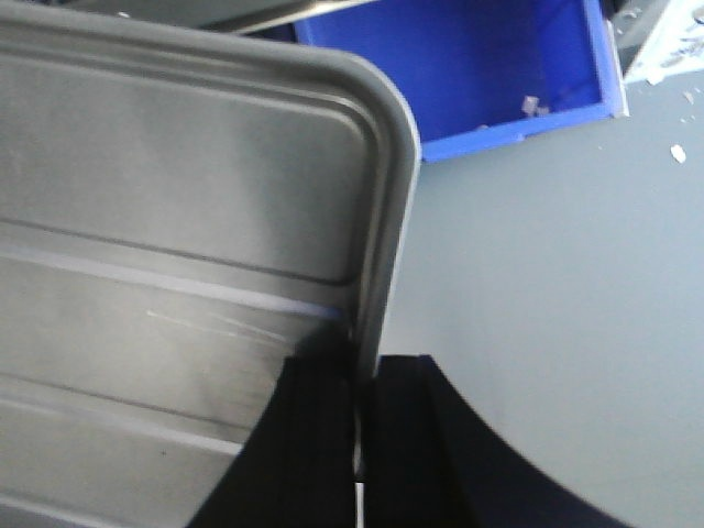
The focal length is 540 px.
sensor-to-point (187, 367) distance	115 millimeters
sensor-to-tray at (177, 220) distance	114 millimeters
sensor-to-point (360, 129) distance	98 millimeters
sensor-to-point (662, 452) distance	900 millimeters
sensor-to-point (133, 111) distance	105 millimeters
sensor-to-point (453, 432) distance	80 millimeters
